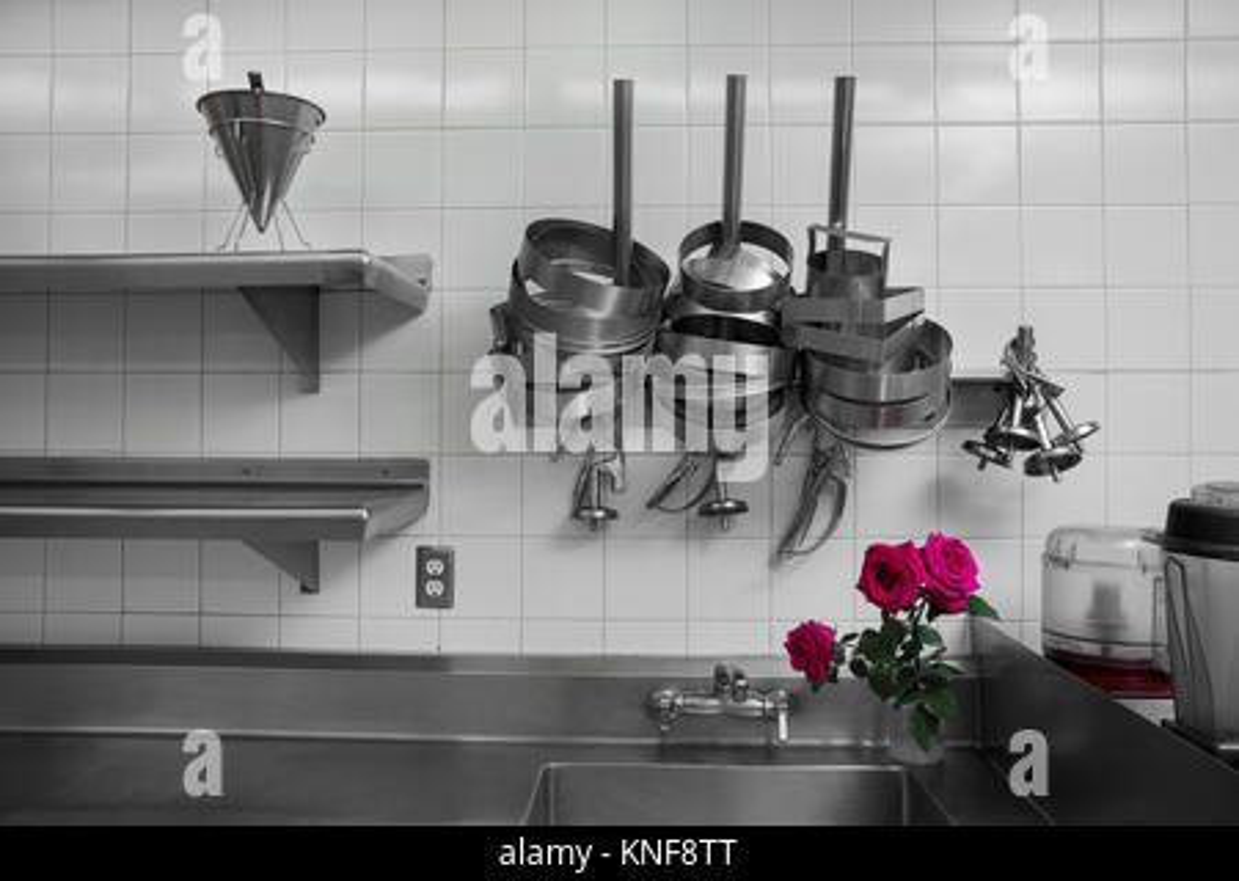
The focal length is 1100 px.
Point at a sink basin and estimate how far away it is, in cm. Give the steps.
Location: (731, 797)
Opposite edges: (538, 797), (940, 808)
Span in pixels = sqrt((940 - 538)**2 + (808 - 797)**2) = 402 px
Physical span ~ 65.2 cm
Depth = focal length * physical span / span in pixels = 1100 * 65.2 / 402 = 178.4 cm
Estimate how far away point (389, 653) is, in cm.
194.1
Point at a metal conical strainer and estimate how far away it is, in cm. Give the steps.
Location: (260, 141)
Opposite edges: (251, 72), (265, 229)
Span in pixels = sqrt((265 - 251)**2 + (229 - 72)**2) = 158 px
Physical span ~ 24.5 cm
Depth = focal length * physical span / span in pixels = 1100 * 24.5 / 158 = 170.6 cm
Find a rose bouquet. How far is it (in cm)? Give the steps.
Location: (901, 631)
Opposite edges: (871, 689), (951, 538)
Span in pixels = sqrt((951 - 871)**2 + (689 - 538)**2) = 171 px
Physical span ~ 26.1 cm
Depth = focal length * physical span / span in pixels = 1100 * 26.1 / 171 = 167.9 cm
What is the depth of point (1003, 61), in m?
1.93
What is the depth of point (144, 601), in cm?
196.8
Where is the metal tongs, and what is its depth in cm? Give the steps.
Location: (816, 488)
Opposite edges: (808, 554), (819, 425)
Span in pixels = sqrt((819 - 808)**2 + (554 - 425)**2) = 129 px
Physical span ~ 22.4 cm
Depth = focal length * physical span / span in pixels = 1100 * 22.4 / 129 = 191.0 cm
